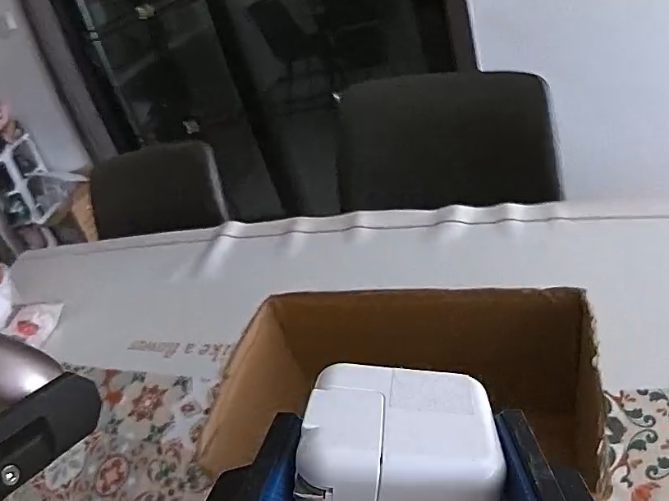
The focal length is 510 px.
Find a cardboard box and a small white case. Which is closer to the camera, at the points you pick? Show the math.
Cardboard box: at (529, 344), depth ≈ 33.9 cm
Small white case: at (400, 458), depth ≈ 9.5 cm
Comparison: 9.5 < 33.9
Closer to the camera: small white case
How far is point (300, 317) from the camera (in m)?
0.362
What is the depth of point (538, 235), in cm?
60.3
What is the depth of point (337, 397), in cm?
11.1
